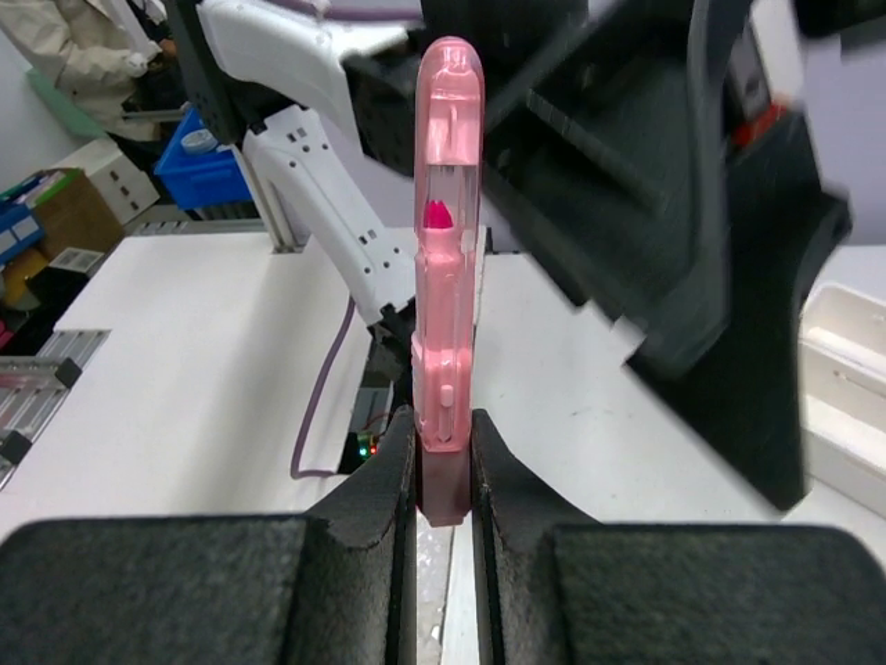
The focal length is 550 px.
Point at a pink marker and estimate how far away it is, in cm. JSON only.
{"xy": [450, 75], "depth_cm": 9.3}
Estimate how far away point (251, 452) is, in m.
0.583
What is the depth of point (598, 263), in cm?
11.2
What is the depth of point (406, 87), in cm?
26.3
